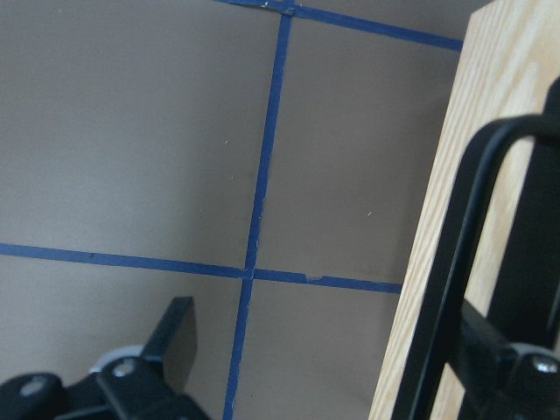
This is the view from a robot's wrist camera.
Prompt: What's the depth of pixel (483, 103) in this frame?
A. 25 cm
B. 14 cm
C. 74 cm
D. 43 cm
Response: A.

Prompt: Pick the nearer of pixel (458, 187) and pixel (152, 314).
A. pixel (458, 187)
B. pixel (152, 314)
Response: A.

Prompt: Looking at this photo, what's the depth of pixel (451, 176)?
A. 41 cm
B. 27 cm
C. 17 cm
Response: B.

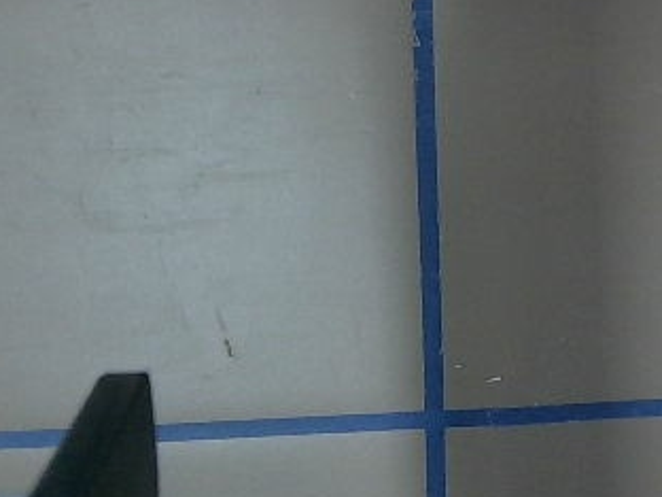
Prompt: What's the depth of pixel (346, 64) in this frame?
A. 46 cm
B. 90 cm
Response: A.

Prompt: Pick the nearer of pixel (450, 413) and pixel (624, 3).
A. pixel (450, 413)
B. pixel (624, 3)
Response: B.

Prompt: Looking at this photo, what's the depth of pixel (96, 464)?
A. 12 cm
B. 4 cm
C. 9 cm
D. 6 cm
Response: A.

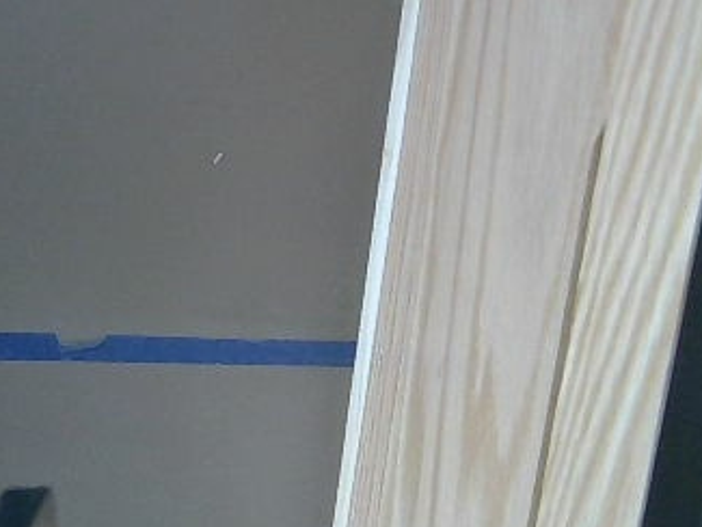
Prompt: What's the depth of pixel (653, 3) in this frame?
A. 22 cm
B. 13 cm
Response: A.

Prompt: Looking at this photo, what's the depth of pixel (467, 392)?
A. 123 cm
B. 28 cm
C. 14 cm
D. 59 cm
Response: B.

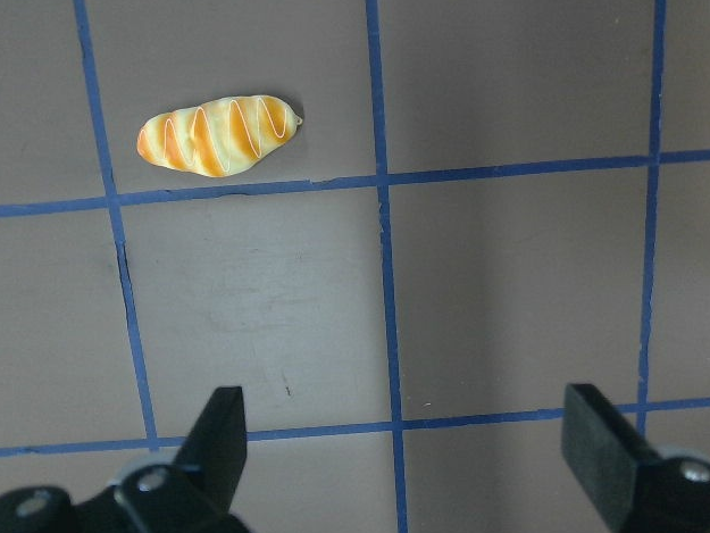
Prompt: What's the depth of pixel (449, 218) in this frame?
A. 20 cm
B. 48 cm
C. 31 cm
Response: B.

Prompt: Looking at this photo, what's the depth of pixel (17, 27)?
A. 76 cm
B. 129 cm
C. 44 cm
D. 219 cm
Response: C.

